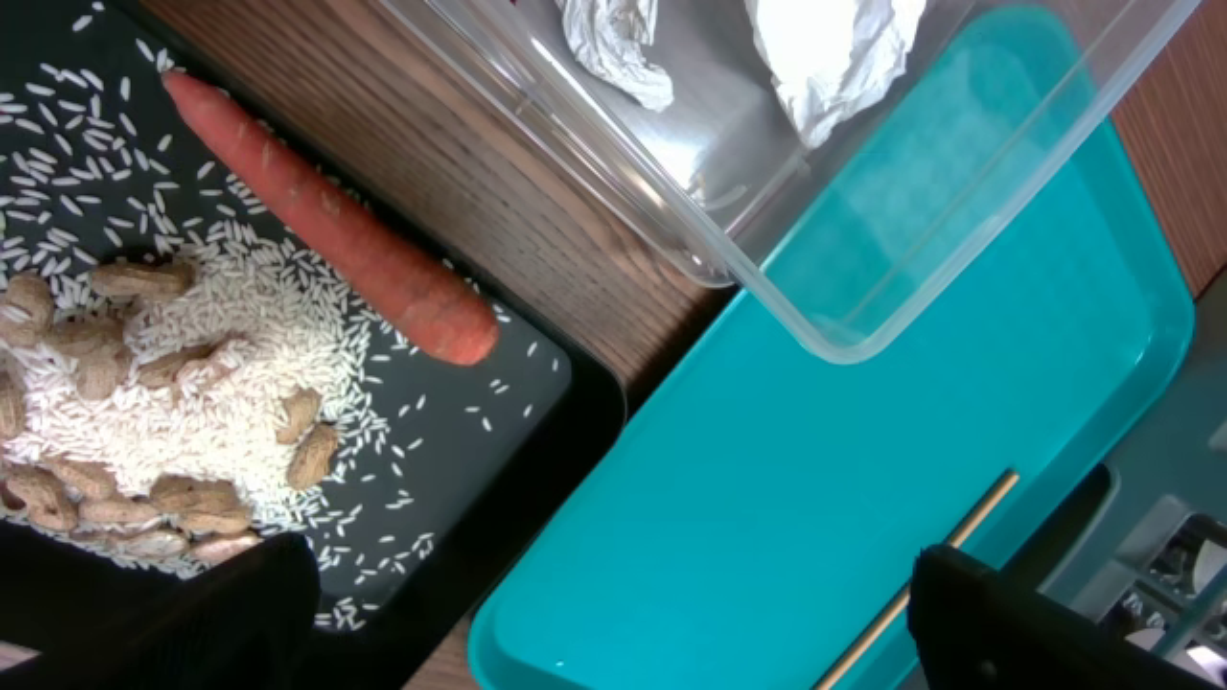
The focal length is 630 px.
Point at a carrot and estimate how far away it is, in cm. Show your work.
Position in the image: (397, 276)
Endpoints: (303, 241), (343, 194)
Apparent size = sqrt((343 - 303)^2 + (241 - 194)^2) = 62 px
Physical size ≈ 2.0 cm
Distance from the camera = focal length * physical size / apparent size = 630 * 2.0 / 62 = 20.3 cm
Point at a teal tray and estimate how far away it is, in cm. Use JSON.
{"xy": [710, 572], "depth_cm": 34.1}
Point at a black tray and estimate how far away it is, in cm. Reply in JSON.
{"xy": [79, 591], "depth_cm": 22.7}
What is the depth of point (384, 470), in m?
0.256
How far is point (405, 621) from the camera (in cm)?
27.3
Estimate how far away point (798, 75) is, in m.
0.233
